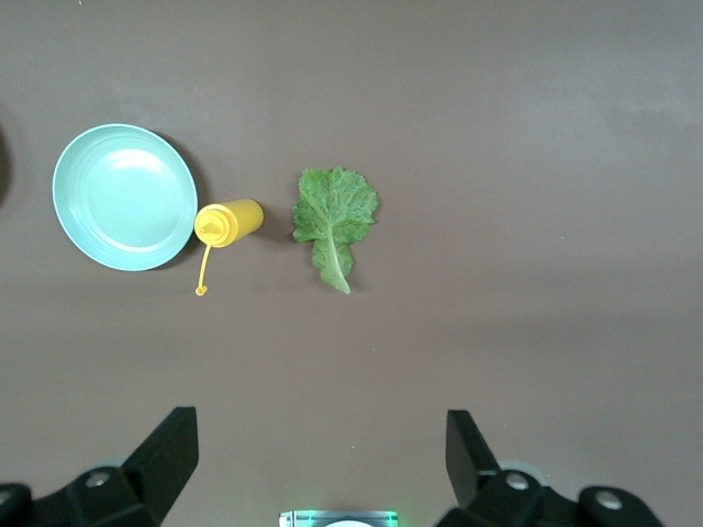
If this photo were mirrored left-to-right, would the yellow squeeze bottle at (227, 222) appear on the right or left of the leaf?
(A) right (B) left
(A)

In the camera's view, which direction should the gripper travel to get farther from the yellow squeeze bottle at (227, 222), left or right?
(A) left (B) right
(B)

